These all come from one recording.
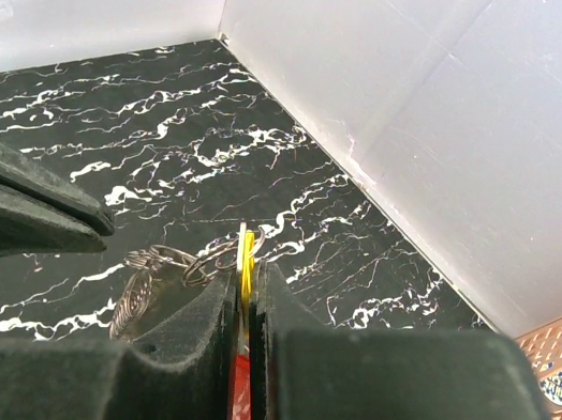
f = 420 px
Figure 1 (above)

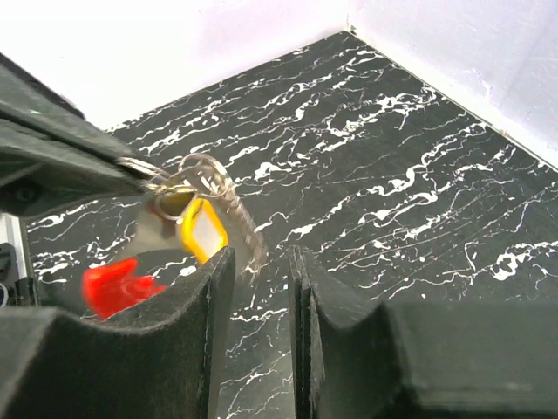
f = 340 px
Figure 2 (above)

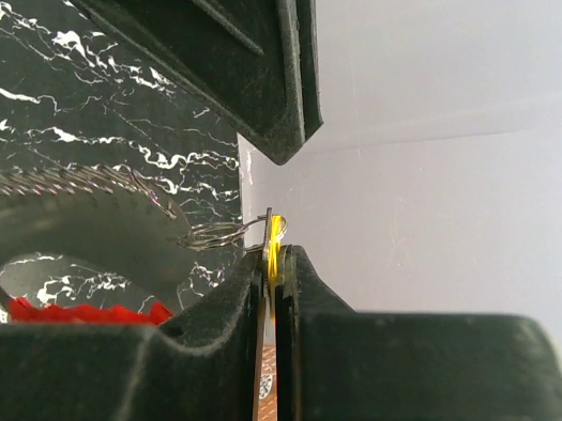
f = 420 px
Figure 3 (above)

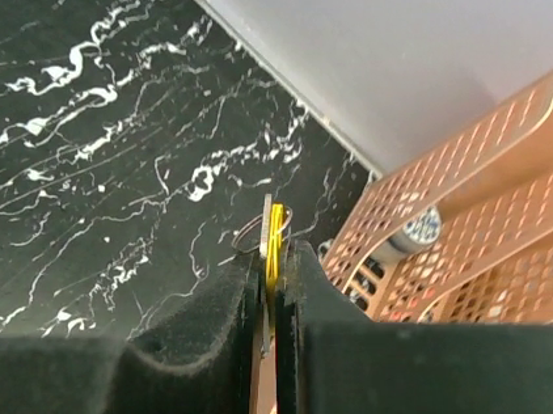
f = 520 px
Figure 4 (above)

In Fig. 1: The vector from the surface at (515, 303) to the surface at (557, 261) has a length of 9.3 cm.
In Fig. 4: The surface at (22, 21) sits 49.9 cm from the camera.
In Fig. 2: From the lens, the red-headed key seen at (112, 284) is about 14.3 cm away.
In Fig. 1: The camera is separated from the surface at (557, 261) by 55.7 cm.
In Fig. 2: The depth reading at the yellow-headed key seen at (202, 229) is 14.8 cm.
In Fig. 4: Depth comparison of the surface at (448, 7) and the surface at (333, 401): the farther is the surface at (448, 7).
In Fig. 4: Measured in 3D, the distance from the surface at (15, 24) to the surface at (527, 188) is 51.6 cm.
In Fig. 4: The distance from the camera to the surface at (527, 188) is 48.6 cm.
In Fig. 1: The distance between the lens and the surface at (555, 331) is 49.9 cm.
